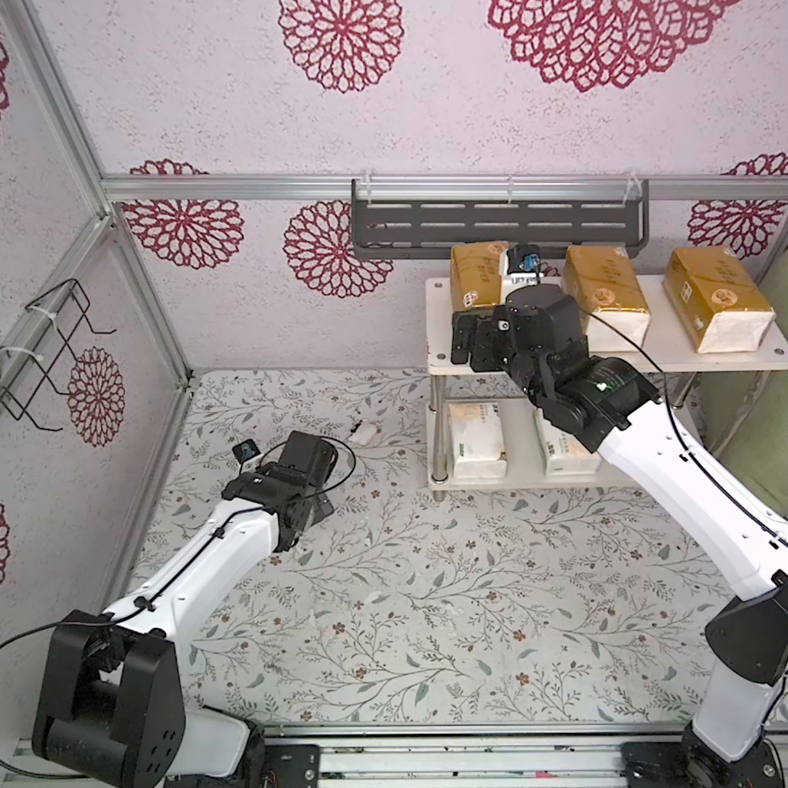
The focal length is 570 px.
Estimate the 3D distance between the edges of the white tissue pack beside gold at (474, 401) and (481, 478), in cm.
14.3
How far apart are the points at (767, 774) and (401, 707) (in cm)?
49.4
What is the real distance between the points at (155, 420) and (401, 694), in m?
0.75
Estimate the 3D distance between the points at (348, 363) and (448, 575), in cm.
54.3
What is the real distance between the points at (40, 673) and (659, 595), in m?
0.83
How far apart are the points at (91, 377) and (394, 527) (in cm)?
57.2
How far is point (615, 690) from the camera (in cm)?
83.1
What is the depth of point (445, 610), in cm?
90.3
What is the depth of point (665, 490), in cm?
51.1
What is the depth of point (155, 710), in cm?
42.4
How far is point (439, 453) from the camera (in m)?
0.93
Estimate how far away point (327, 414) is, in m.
1.17
